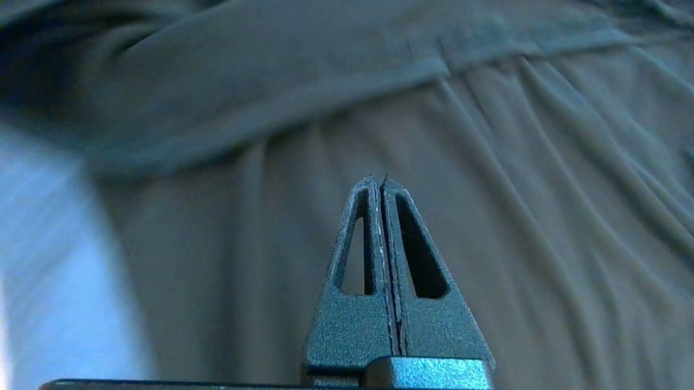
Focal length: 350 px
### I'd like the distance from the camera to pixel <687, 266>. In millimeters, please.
220 mm

